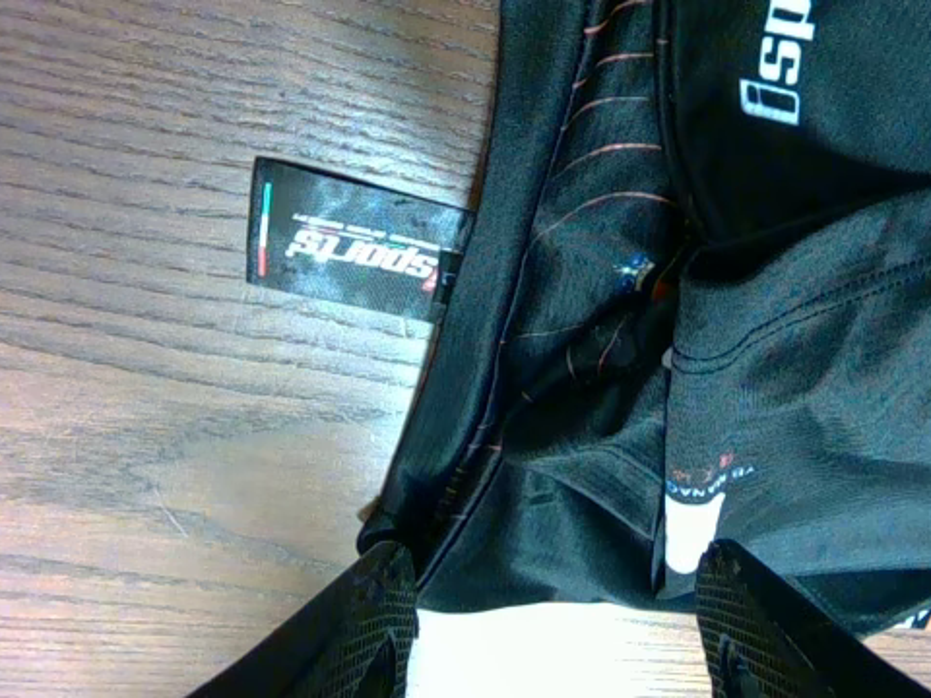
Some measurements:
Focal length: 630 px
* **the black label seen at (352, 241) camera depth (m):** 0.143
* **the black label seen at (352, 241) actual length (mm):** 46
